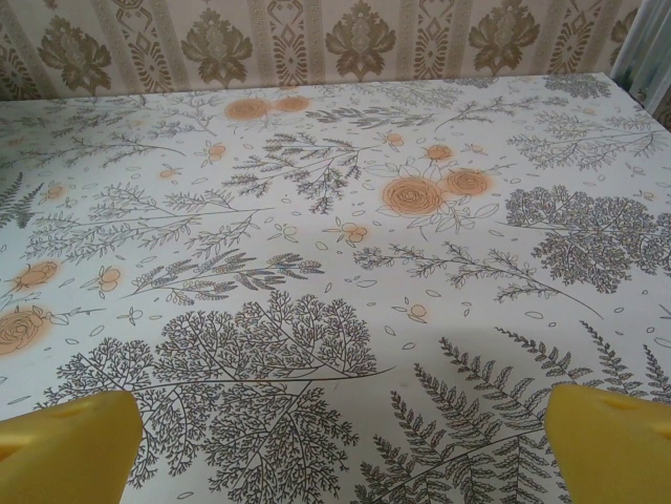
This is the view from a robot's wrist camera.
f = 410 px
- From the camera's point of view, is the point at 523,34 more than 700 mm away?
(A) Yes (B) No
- (B)
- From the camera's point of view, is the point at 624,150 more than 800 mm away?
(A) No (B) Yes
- (A)
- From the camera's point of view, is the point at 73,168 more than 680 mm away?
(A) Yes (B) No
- (B)
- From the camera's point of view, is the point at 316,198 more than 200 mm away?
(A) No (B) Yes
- (B)
